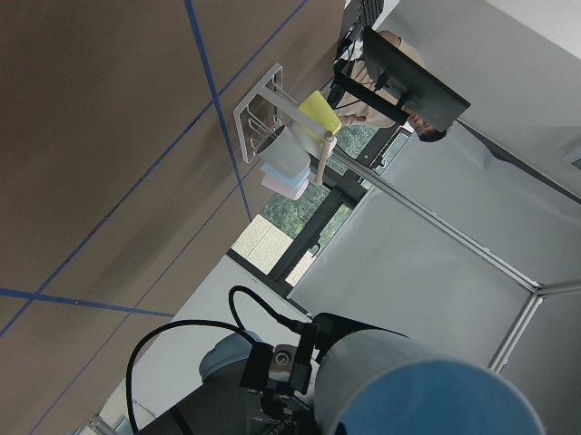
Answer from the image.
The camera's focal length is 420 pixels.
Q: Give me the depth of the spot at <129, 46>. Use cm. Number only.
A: 44.3
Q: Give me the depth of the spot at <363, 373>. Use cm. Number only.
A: 21.0
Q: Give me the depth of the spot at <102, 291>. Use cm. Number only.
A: 76.2
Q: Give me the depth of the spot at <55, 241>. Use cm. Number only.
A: 54.6
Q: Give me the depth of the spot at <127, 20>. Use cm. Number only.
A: 41.9
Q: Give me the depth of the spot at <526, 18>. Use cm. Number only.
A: 211.1
